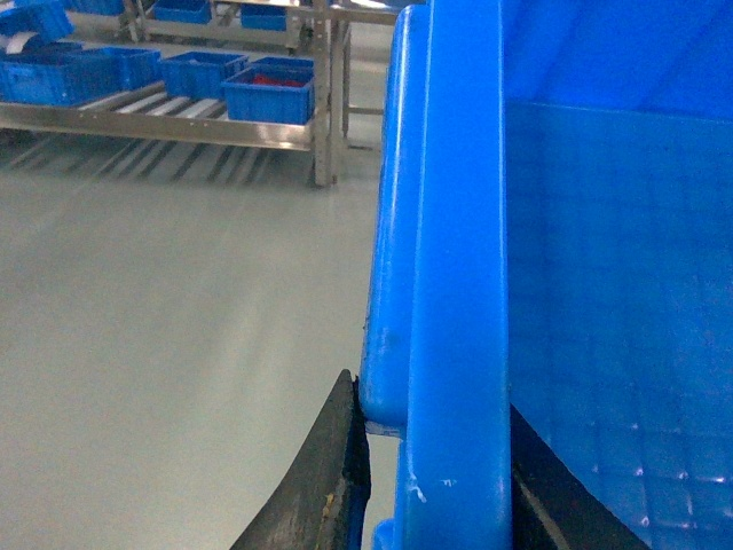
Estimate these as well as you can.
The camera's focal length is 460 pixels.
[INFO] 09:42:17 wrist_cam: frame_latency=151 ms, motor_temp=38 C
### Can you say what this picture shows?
It shows a glossy blue object held up close between dark gripper fingers, with a pale floor and a rack of blue bins behind it.

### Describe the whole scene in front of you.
A shiny blue object is close to the camera between your dark gripper fingers, and a large blue surface fills the right side. Behind them is a smooth, pale grey floor. At the upper left, a metal rack holds several blue bins, one of which has something red inside.

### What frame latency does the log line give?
The log line gives a frame latency of 151 ms.

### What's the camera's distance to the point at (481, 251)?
roughly 7.6 centimeters

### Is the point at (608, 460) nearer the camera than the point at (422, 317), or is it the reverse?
the point at (422, 317)

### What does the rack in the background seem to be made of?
Metal

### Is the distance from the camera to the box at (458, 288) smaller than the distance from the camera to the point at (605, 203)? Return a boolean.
true

